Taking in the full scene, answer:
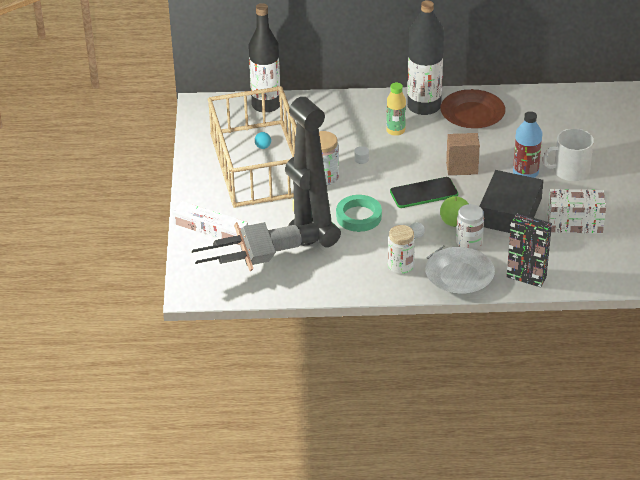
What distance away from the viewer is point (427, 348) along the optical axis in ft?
15.804

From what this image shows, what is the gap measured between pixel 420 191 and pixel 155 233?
1391 millimetres

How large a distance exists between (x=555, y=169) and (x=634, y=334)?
3.048 feet

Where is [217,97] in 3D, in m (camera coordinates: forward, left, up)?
(4.171, 0.257, 0.357)

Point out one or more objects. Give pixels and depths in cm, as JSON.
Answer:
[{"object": "bottle", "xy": [528, 147], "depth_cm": 403.0}]

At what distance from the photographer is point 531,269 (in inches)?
148.83

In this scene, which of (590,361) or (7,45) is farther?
(7,45)

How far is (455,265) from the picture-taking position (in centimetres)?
385.8

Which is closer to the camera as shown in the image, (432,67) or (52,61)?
(432,67)

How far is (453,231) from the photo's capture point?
3954 millimetres

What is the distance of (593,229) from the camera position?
154.79 inches

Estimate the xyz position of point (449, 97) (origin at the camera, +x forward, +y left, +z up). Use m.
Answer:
(4.325, -0.336, 0.370)

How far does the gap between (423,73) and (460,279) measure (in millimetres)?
646

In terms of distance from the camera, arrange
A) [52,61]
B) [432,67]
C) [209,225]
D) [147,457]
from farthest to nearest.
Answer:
1. [52,61]
2. [147,457]
3. [432,67]
4. [209,225]

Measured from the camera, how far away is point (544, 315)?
16.116 feet

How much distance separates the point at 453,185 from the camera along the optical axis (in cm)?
406.9

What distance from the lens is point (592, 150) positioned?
4.064 m

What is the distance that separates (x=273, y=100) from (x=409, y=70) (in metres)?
0.360
